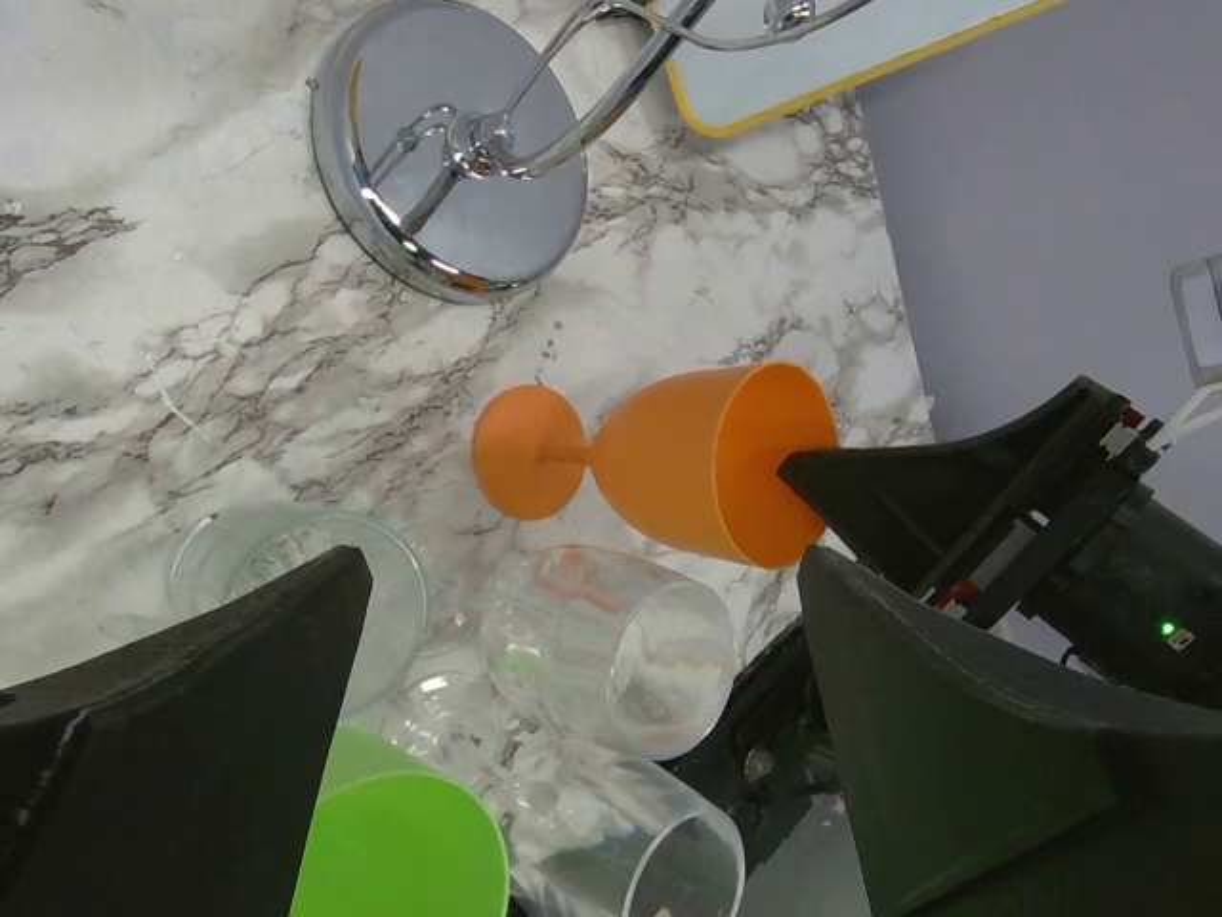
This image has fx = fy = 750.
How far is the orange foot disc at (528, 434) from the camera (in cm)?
41.4
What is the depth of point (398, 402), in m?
0.368
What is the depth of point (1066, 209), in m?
0.594
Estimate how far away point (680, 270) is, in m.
0.492
